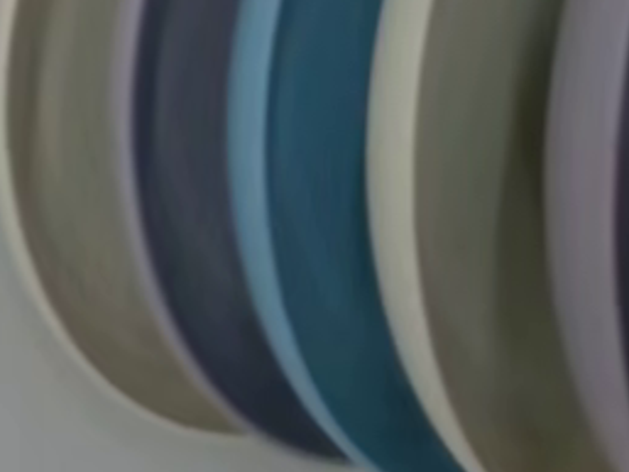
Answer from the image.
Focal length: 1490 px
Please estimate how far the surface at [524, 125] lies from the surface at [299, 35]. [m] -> About 0.047 m.
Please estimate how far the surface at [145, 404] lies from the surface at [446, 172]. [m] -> About 0.123 m.
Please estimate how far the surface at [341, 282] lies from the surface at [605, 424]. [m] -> About 0.066 m.
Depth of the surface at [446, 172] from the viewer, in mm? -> It's about 271 mm away.
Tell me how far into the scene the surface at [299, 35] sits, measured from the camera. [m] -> It's roughly 0.279 m from the lens.
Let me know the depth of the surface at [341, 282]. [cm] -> Roughly 29.9 cm from the viewpoint.
